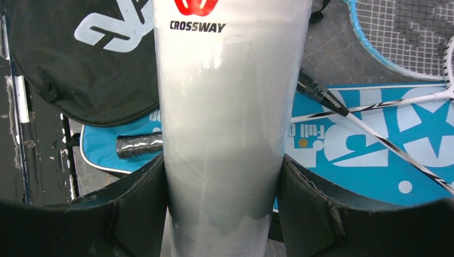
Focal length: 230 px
sideways alignment to the black cover at (82, 40): left 175 mm
sideways alignment to the grey racket handle at (134, 145): left 108 mm
sideways alignment to the blue cover at (330, 145): right 132 mm
the black cover at (82, 40) depth (from camera): 283 mm
